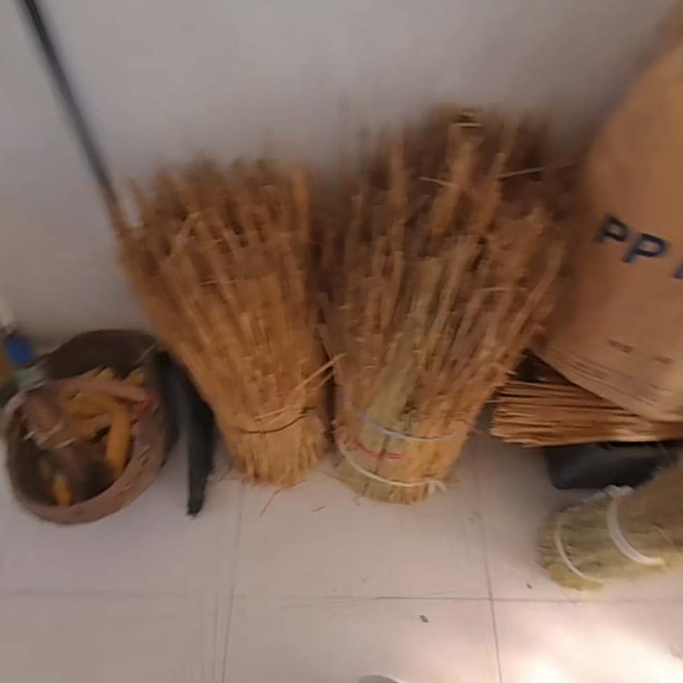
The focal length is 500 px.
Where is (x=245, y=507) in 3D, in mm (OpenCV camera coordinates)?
(-233, 403, 1215)

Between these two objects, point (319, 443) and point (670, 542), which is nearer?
point (670, 542)

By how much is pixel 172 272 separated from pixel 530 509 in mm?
1004

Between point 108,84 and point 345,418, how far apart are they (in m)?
0.706

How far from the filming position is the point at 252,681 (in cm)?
105.3

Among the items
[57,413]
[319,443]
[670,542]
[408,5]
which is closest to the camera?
[408,5]

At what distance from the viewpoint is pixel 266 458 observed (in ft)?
3.801

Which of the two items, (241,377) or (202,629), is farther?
(202,629)

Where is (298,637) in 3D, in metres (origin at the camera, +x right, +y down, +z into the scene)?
(-0.095, 0.651, 1.098)

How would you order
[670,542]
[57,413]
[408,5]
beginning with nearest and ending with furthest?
[408,5] → [670,542] → [57,413]

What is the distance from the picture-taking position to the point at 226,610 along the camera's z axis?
111.7 centimetres

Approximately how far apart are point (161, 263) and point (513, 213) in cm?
48.0

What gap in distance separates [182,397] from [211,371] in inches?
17.27

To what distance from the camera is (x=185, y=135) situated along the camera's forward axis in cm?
75.3

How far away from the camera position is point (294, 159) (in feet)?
2.577

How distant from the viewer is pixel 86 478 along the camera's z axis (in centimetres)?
112.6

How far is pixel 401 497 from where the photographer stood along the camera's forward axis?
1.177 meters

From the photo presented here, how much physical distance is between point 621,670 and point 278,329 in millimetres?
972

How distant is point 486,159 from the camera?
0.598 metres

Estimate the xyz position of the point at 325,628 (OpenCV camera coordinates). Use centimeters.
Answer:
(-3.6, 63.3, 110.3)

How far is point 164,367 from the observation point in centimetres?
120.9

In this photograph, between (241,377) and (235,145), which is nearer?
(235,145)

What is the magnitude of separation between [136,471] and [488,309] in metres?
0.831
